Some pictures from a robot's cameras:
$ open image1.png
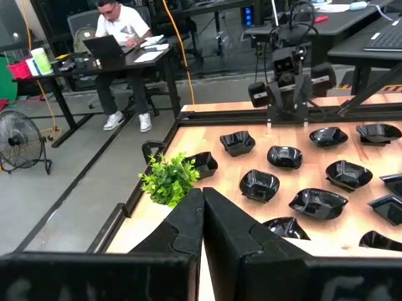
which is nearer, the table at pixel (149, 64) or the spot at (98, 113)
the table at pixel (149, 64)
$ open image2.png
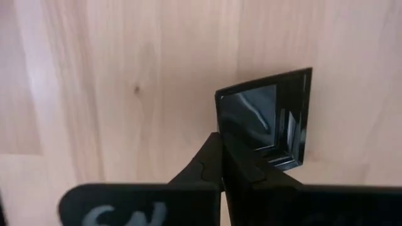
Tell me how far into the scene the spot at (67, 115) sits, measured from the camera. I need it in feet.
0.5 ft
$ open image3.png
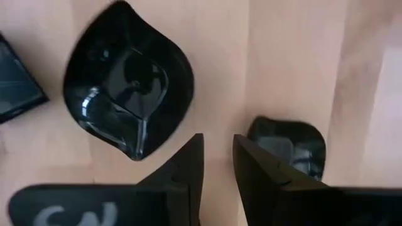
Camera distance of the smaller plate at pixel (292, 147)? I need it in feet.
0.5 ft
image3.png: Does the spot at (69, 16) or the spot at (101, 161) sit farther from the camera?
the spot at (101, 161)
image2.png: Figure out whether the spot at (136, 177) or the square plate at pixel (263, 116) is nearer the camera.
the square plate at pixel (263, 116)
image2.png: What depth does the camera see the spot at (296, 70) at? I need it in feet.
0.4 ft
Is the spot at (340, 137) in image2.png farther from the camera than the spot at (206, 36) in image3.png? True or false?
false
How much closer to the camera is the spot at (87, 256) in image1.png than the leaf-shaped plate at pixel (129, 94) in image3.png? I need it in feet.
0.4 ft
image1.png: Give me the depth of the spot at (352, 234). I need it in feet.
1.7 ft
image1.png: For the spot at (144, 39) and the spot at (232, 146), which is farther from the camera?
the spot at (144, 39)
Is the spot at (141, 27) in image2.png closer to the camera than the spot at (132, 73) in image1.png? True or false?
true
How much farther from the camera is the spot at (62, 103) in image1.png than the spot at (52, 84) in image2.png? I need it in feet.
8.8 ft
